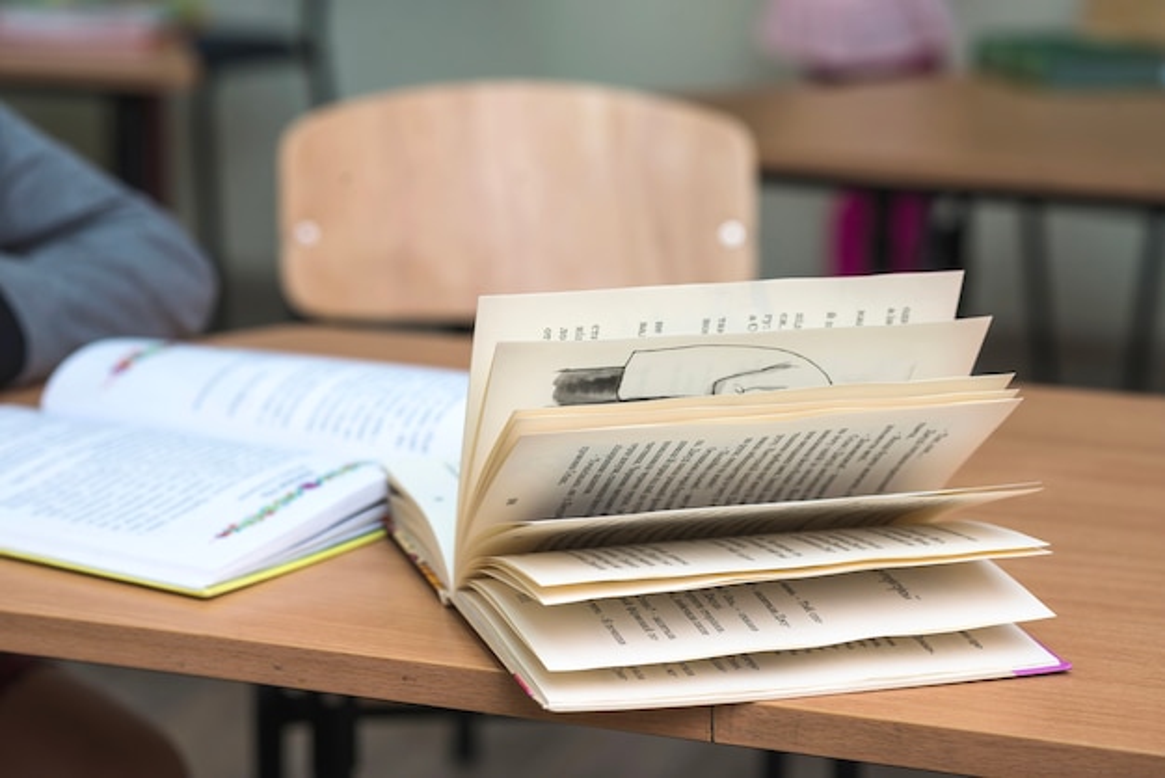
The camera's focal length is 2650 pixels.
Prompt: How far off is the blurry chair leg at pixel (x=209, y=187) from whoever took this picture, in centimeters?
Response: It's roughly 394 centimetres from the lens.

Prompt: distance camera the metal desk leg at pixel (x=1145, y=306)
(in centimeters)
Response: I'd say 322 centimetres.

Prompt: how about the open book at pixel (x=724, y=496), is it farther than 44 centimetres from the camera
Answer yes or no.
Response: yes

Prompt: depth of the book page at pixel (x=773, y=670)
(in centimeters)
Response: It's about 98 centimetres away.

Prompt: Depth order question: does the spot at pixel (x=120, y=376) come after the chair backrest going away from the camera? Answer yes or no.
Response: no

Prompt: For the spot at pixel (x=280, y=648) and the spot at pixel (x=97, y=147), whose distance to the camera is larger?
Response: The spot at pixel (x=97, y=147) is deeper.

Prompt: I want to know how far the blurry chair leg at pixel (x=209, y=187) is from the book page at pixel (x=773, y=670). (in centimeters)
Response: Estimated: 304 centimetres.

